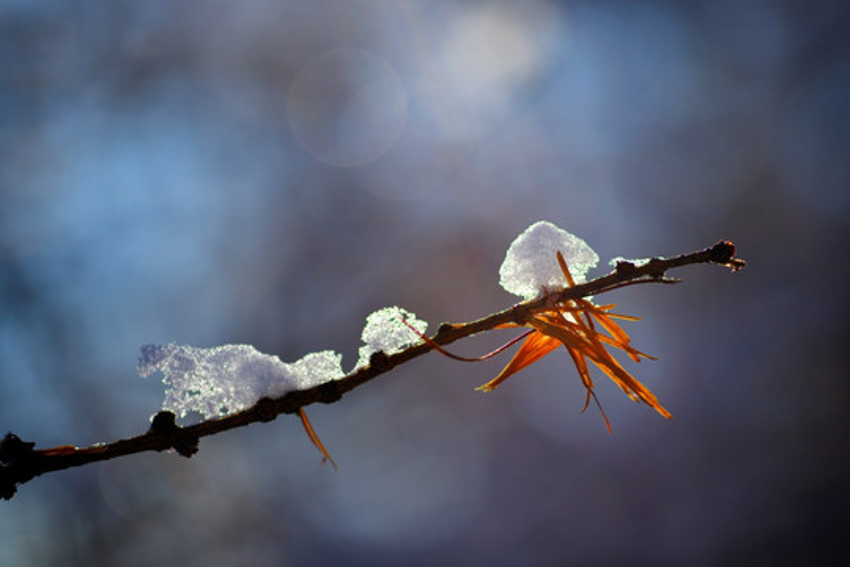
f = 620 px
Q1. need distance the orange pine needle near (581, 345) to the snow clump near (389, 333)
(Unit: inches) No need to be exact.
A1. The vector from the orange pine needle near (581, 345) to the snow clump near (389, 333) has a length of 1 in.

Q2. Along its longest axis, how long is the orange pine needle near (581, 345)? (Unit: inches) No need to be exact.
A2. End to end, the orange pine needle near (581, 345) spans about 1 in.

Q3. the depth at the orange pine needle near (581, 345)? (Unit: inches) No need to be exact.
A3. The camera sees the orange pine needle near (581, 345) at a depth of 4 in.

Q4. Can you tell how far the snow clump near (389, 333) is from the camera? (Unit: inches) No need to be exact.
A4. The snow clump near (389, 333) lies at roughly 4 in from the camera.

